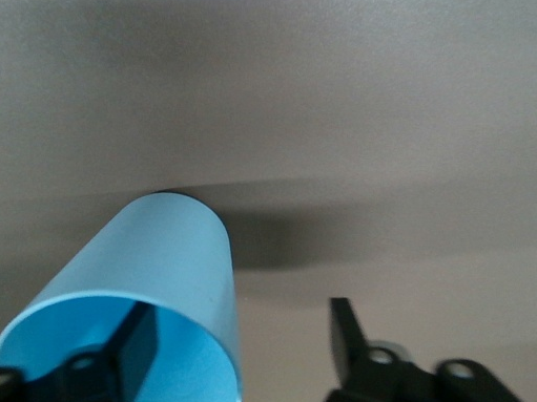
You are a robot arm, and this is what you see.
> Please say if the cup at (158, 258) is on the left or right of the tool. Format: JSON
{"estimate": "left"}
